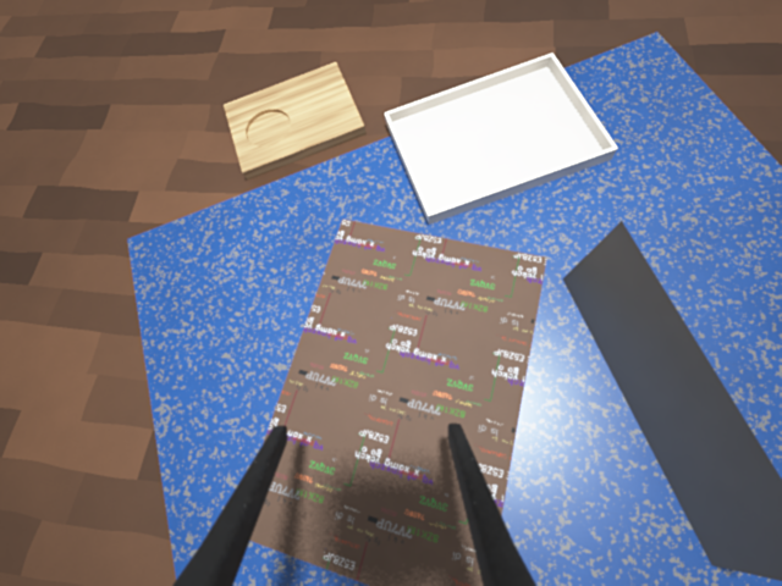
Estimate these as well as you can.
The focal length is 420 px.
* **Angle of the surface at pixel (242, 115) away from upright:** 90 degrees
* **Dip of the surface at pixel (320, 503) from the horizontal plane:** 0 degrees
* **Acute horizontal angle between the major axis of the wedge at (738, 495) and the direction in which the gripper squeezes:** 73 degrees
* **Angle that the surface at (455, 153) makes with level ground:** 0 degrees
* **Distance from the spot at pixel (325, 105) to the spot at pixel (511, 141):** 132 mm
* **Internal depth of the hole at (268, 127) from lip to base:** 3 mm
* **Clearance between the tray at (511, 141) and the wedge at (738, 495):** 62 mm
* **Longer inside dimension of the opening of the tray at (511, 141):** 118 mm
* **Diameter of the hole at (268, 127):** 33 mm
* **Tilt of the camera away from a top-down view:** 22 degrees
